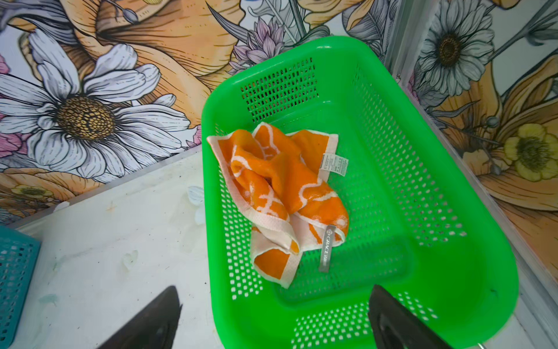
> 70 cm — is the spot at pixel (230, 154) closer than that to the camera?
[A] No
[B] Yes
[B]
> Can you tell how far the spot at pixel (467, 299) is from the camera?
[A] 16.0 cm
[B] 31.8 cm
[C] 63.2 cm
[A]
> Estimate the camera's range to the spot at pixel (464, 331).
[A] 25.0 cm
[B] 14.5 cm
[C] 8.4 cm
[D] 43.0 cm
[B]
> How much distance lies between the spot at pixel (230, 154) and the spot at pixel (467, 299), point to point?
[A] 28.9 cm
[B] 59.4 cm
[A]
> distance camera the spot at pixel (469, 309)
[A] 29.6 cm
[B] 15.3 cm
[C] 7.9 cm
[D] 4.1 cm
[B]
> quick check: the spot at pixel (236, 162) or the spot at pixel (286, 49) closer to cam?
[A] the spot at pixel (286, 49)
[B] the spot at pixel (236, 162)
[B]
